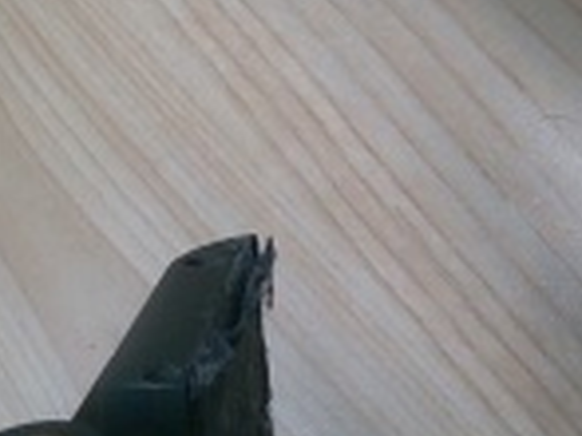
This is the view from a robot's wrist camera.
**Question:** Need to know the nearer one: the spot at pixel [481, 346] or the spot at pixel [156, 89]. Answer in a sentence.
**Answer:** It looks like the spot at pixel [481, 346] is nearer.

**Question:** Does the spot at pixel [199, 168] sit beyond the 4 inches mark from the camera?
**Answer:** Yes.

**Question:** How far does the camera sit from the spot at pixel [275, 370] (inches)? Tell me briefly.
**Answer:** Somewhere near 5.9 inches.

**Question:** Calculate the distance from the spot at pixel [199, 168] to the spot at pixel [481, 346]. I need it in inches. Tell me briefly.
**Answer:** Around 2.6 inches.

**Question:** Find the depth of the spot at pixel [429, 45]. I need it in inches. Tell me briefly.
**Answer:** 6.0 inches, roughly.

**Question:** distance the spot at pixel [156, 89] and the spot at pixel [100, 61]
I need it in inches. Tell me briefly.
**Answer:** Around 0.7 inches.

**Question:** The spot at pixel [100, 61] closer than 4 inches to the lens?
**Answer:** No.

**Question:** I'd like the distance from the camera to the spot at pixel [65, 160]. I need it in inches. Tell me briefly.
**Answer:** Approximately 7.3 inches.

